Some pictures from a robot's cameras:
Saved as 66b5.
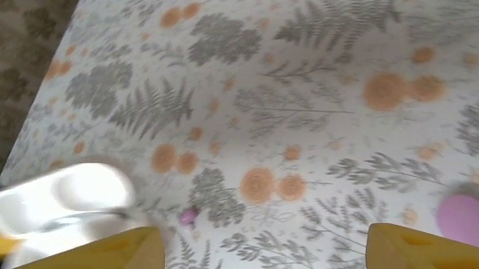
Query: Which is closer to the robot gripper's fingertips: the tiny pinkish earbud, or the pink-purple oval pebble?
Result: the pink-purple oval pebble
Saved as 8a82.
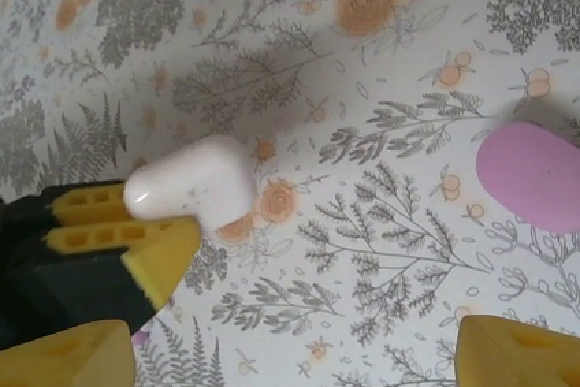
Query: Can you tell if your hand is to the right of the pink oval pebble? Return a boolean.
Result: false
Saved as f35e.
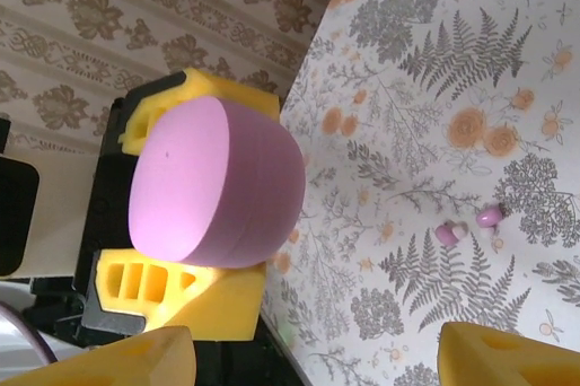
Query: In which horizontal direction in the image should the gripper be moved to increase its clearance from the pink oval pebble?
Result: left
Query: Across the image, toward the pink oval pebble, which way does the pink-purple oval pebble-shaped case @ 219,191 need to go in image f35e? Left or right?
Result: right
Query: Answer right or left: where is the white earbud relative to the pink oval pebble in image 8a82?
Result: left
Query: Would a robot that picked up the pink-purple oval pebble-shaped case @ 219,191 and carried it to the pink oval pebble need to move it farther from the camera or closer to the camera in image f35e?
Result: farther
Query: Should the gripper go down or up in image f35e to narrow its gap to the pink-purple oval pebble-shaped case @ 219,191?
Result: up
